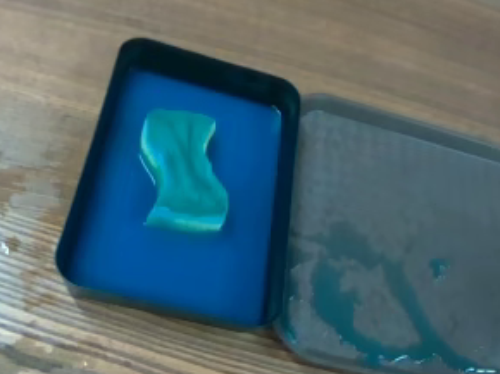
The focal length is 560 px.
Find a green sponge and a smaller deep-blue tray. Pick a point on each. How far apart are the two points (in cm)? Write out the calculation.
Green sponge: at (190, 204), depth: about 48.7 cm
Smaller deep-blue tray: at (206, 278), depth: about 49.0 cm
Gap across the image: about 6.6 cm
Depth gap = 49.0 - 48.7 = 0.3 cm
Distance = sqrt(gap across the image^2 + depth gap^2) = sqrt(6.6^2 + 0.3^2) = 6.6 cm
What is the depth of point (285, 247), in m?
0.505
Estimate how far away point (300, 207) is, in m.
0.550
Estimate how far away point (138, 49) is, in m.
0.550
